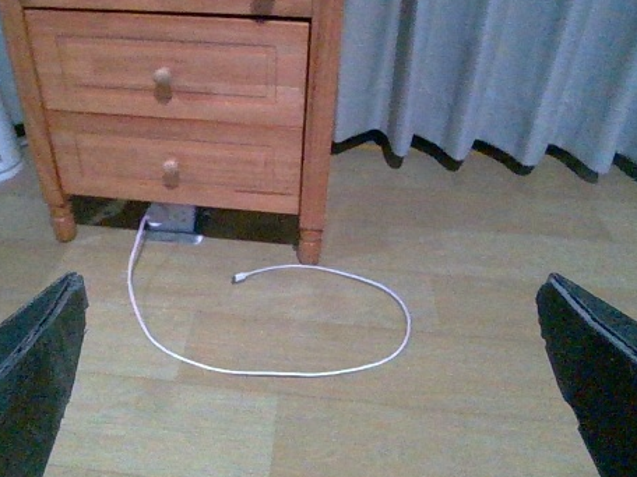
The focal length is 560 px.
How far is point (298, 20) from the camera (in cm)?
67.9
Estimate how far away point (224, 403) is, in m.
0.691
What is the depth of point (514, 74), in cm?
95.9
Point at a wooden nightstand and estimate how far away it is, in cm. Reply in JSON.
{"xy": [173, 43], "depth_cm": 70.8}
